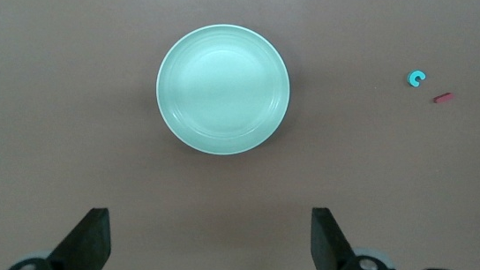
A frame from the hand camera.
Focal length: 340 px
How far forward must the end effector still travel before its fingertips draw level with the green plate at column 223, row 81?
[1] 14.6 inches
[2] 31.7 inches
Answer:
1
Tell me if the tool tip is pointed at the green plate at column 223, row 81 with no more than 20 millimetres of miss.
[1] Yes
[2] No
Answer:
2
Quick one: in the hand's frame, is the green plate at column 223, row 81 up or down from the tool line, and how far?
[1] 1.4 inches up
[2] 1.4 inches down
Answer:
1
